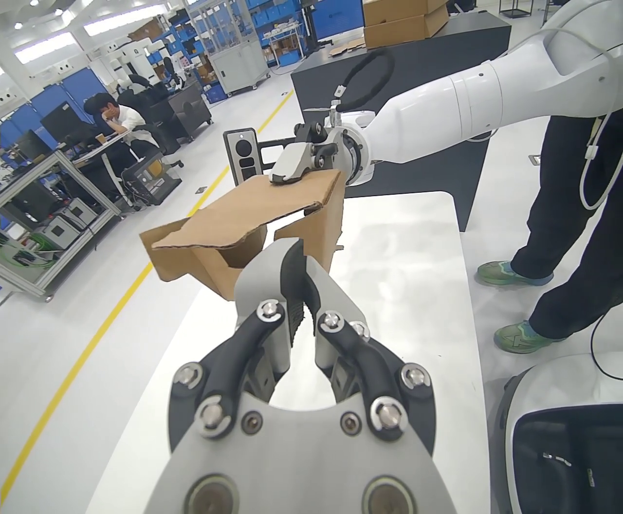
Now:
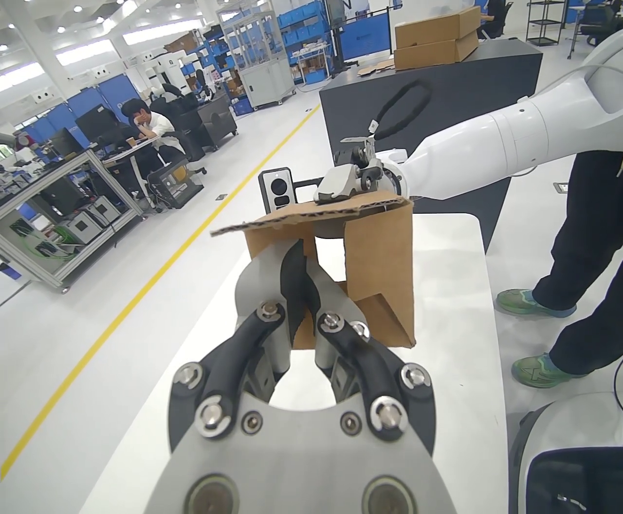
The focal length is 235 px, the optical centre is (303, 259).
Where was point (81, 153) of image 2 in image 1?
[49, 154]
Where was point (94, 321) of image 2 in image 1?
[82, 326]
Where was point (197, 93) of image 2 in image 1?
[166, 82]
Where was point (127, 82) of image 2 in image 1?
[92, 76]
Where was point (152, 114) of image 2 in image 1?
[120, 107]
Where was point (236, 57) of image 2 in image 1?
[205, 41]
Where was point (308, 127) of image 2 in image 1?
[285, 111]
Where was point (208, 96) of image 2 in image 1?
[178, 85]
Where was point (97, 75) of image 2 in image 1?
[60, 71]
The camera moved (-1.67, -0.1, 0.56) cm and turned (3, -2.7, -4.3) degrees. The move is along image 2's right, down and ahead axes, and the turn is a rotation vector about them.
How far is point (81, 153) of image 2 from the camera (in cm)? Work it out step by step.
Same point in image 1: (49, 154)
Lens distortion: too large to triangulate
Depth ~ 214.1 cm
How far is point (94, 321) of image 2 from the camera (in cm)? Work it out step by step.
Same point in image 1: (82, 326)
Lens distortion: too large to triangulate
Depth ~ 171.7 cm
